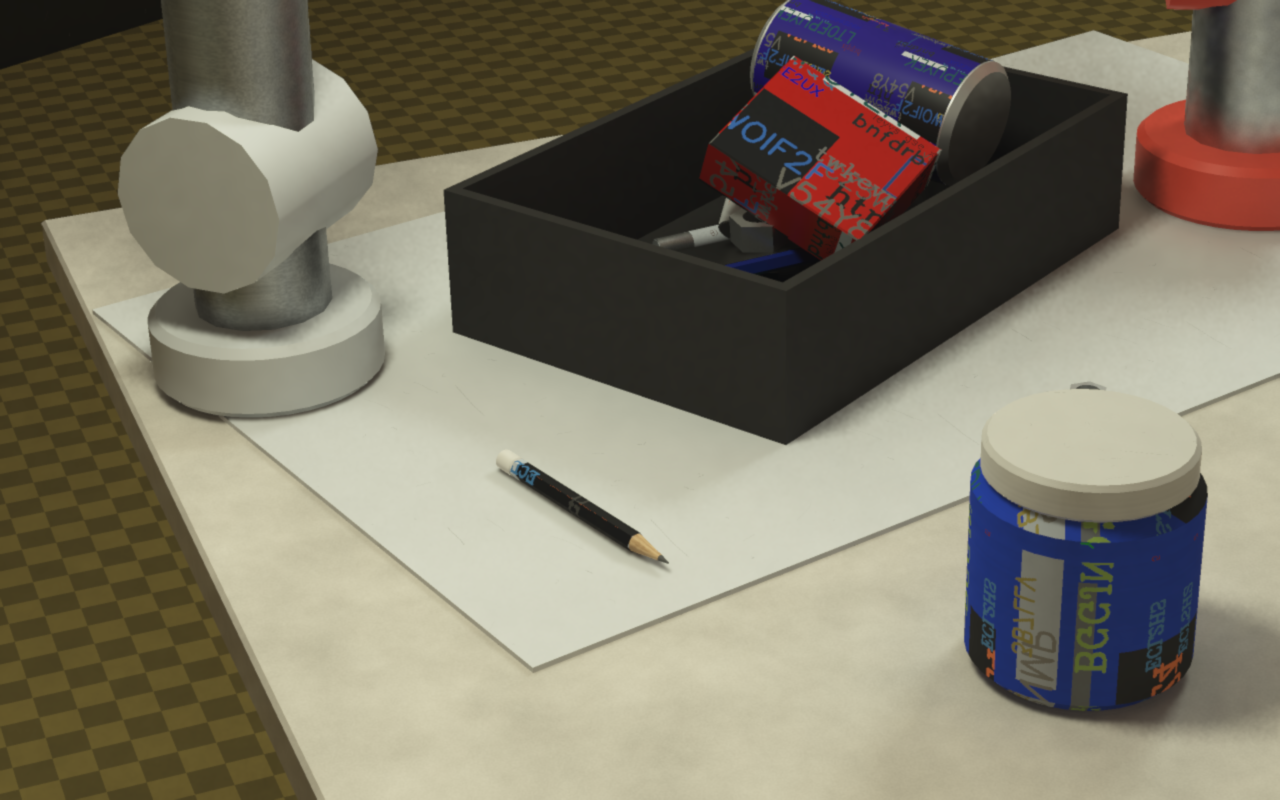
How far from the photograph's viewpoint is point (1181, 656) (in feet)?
2.976

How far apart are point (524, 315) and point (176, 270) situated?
0.165m

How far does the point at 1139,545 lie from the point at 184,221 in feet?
1.514

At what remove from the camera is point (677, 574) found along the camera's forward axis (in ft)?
3.266

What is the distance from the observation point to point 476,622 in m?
0.967

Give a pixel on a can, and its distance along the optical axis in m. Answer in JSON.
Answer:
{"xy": [895, 77], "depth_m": 1.228}

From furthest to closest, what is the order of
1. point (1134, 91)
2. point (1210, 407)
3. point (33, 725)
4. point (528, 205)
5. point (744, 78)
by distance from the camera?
point (33, 725) > point (1134, 91) > point (744, 78) > point (528, 205) > point (1210, 407)

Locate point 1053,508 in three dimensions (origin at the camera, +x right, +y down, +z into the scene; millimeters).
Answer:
(146, 38, 870)

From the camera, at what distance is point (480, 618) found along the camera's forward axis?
38.16 inches

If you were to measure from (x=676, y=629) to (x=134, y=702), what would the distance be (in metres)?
1.413

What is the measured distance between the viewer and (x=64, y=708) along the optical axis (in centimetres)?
227.2

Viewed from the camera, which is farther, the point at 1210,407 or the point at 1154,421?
the point at 1210,407

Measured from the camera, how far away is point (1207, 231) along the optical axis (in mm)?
1292

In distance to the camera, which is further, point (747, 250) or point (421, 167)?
point (421, 167)

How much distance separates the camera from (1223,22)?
1.272m

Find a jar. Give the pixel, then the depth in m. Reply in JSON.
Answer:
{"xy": [1085, 549], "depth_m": 0.869}

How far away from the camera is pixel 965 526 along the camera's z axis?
1029mm

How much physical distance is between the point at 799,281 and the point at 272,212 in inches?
9.12

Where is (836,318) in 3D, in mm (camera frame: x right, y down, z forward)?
(87, -36, 1096)
